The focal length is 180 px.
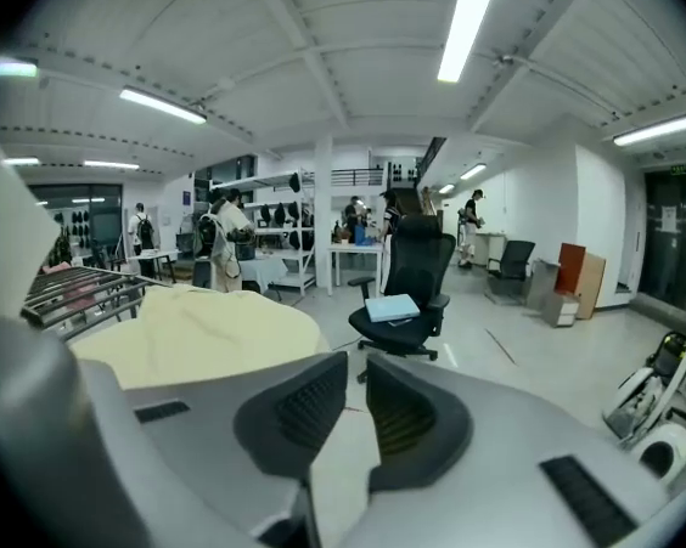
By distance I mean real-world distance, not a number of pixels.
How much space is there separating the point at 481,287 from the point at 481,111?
2.75m

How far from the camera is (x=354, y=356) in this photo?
145.0cm

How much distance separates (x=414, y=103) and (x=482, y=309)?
3082 millimetres

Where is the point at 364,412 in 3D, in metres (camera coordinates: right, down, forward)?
(0.107, 0.820, 0.937)

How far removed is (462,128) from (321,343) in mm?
3499

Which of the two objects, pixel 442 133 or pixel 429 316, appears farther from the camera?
pixel 442 133

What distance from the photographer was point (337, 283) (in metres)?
3.23

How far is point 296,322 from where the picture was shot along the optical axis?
0.38 meters

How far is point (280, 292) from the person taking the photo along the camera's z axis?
2.96m

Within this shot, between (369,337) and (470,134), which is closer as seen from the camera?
(369,337)

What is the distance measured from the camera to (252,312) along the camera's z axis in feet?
1.24

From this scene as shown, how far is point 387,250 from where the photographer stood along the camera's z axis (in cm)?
250.5

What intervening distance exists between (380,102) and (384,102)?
2.77 inches

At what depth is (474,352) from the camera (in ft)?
4.28

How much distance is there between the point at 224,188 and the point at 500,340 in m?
4.60

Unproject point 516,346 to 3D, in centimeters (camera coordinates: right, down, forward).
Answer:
(161.7, 72.8, 123.7)

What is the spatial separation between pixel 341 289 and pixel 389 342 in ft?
7.01

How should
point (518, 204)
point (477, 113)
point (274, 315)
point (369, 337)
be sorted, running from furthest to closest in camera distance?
point (518, 204) → point (477, 113) → point (369, 337) → point (274, 315)

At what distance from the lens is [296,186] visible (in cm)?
241.9

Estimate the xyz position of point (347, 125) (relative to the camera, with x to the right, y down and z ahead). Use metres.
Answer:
(0.016, -2.347, 2.396)

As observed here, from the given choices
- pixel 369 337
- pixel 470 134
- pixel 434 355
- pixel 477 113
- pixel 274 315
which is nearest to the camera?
pixel 274 315

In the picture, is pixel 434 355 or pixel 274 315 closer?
pixel 274 315

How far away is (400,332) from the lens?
3.291 feet
